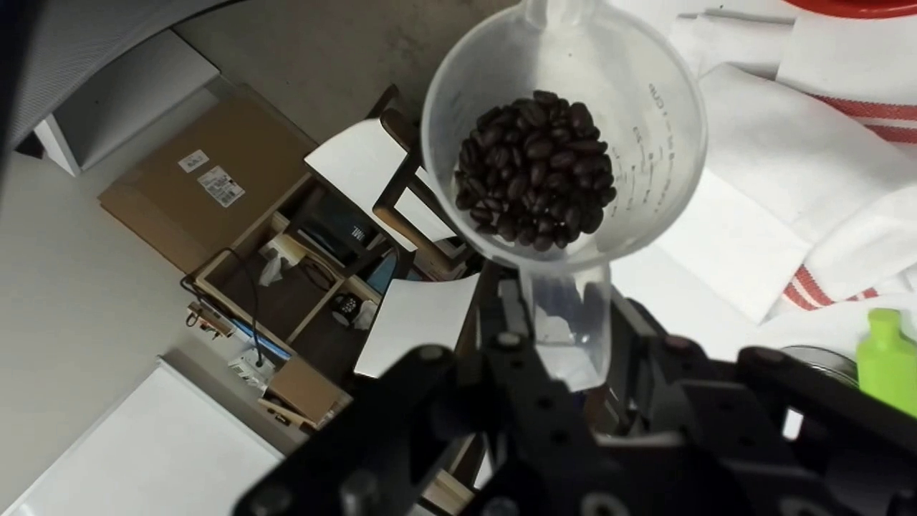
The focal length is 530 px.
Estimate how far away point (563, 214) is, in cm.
16.3
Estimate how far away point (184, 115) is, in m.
2.52
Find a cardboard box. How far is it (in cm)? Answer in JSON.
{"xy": [198, 190], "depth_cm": 227.7}
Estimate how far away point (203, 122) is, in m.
2.40
